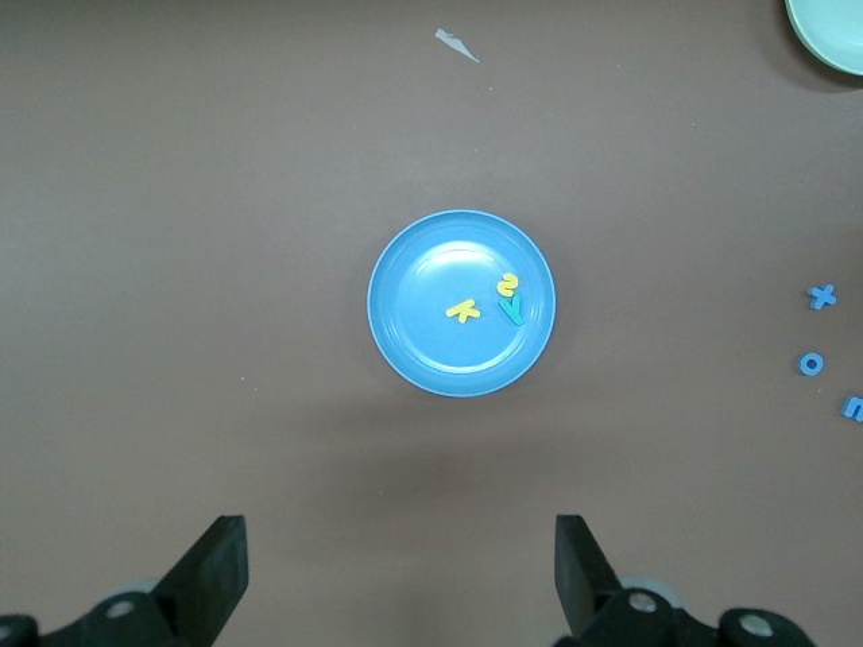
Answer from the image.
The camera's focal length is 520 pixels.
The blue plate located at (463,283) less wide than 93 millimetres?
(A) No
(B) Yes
A
